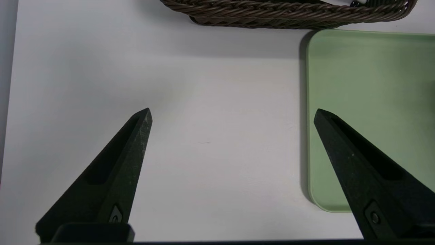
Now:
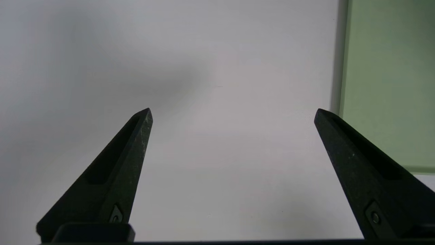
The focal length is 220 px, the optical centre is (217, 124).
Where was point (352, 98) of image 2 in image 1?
[318, 148]
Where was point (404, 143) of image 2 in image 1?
hidden
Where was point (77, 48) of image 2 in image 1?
[90, 119]
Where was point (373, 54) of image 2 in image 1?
[332, 112]
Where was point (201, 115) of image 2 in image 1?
[192, 169]
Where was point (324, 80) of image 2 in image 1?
[293, 134]
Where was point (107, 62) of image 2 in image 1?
[114, 130]
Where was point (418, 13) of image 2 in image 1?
[363, 78]
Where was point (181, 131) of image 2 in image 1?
[176, 184]
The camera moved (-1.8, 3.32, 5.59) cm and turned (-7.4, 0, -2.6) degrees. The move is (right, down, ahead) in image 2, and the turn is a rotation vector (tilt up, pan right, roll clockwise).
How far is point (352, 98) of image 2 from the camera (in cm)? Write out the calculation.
Same point in image 1: (318, 148)
Lens distortion: small
Corrected for the turn = (318, 148) rotated by (7.4, 0, 2.6) degrees = (317, 124)
Parallax in x = 317 − 352 = -35 px
Pixels from centre = 317 − 217 = 100 px
Depth = (focal length × move right − pixels from centre × move ahead) ÷ parallax = (220 × (-1.8) − 100 × 5.59) ÷ (-35) = (-396 − 559) ÷ (-35) = -955 ÷ (-35) = 27.3 cm
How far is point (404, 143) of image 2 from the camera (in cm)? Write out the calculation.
Same point in image 1: hidden, so can't triangulate
Estimated depth ≈ 27.3 cm
